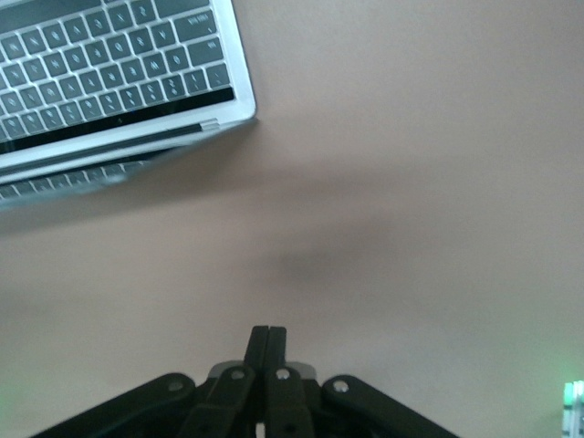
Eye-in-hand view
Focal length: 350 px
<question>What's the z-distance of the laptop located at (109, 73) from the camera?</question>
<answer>28.0 cm, roughly.</answer>
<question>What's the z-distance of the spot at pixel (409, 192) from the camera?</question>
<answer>30.3 cm, roughly.</answer>
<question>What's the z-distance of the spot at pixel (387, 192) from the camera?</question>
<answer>30.4 cm, roughly.</answer>
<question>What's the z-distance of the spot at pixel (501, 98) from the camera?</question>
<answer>27.0 cm, roughly.</answer>
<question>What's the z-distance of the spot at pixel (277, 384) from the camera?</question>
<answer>11.2 cm, roughly.</answer>
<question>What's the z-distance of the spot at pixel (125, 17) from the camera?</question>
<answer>26.4 cm, roughly.</answer>
